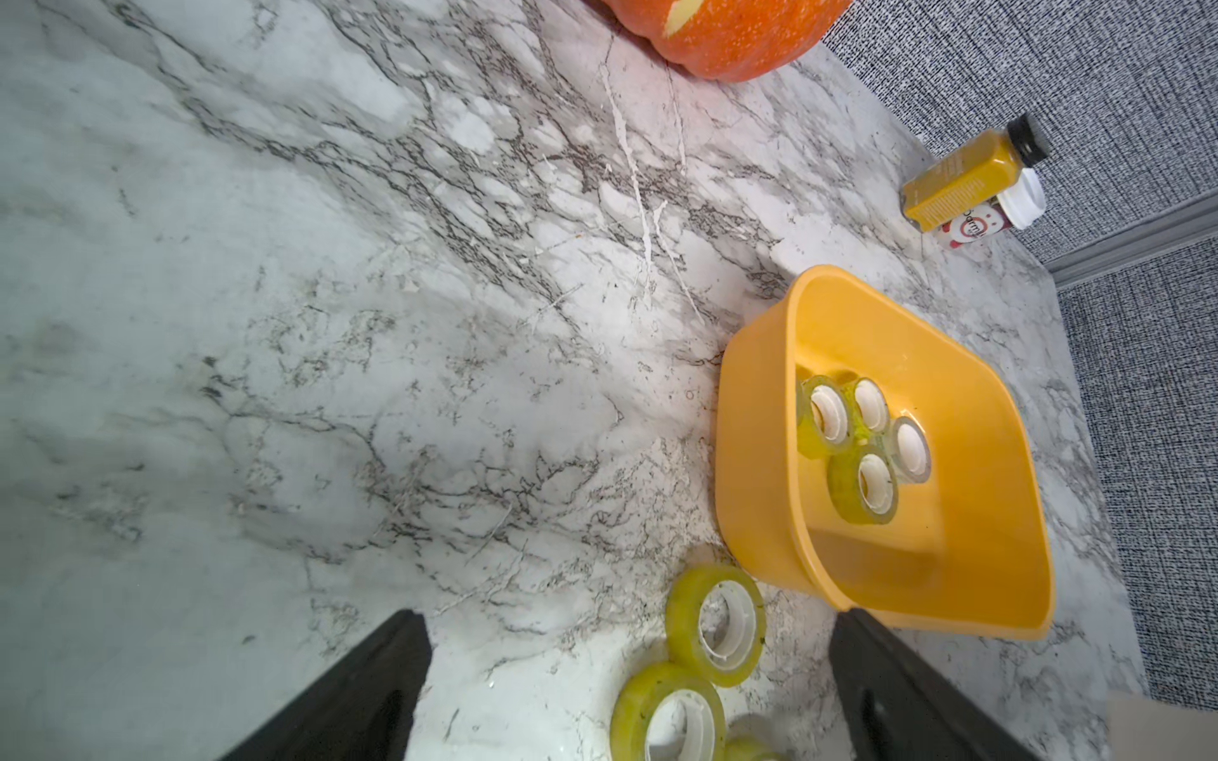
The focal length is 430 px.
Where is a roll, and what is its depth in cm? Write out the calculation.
Position in the image: (712, 588)
Edge pixels: (665, 625), (766, 625)
Size in pixels = 766 - 665 = 101 px
True size ≈ 4.9 cm
Depth = focal length * true size / size in pixels = 430 * 4.9 / 101 = 20.9 cm
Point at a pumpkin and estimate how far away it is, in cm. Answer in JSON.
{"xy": [729, 40], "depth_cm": 24.6}
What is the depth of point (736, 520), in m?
0.199
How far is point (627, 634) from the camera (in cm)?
18.5
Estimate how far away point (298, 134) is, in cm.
16.7
